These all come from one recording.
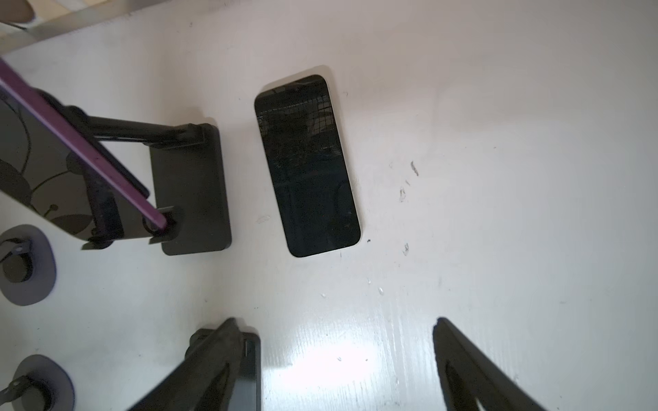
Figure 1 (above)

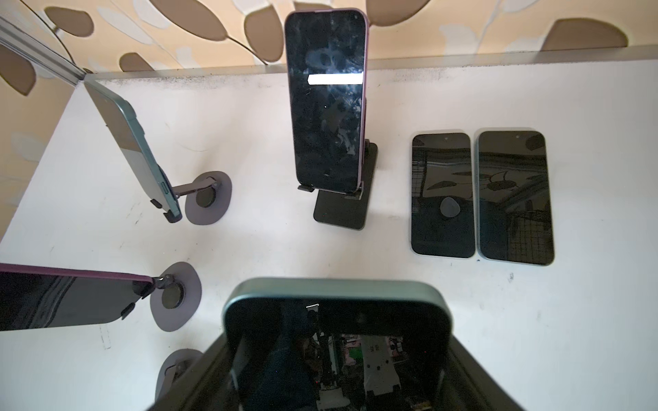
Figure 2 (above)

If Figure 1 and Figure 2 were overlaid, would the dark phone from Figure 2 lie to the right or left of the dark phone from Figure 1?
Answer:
Right.
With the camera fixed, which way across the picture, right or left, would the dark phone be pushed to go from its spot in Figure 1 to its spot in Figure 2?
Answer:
Right.
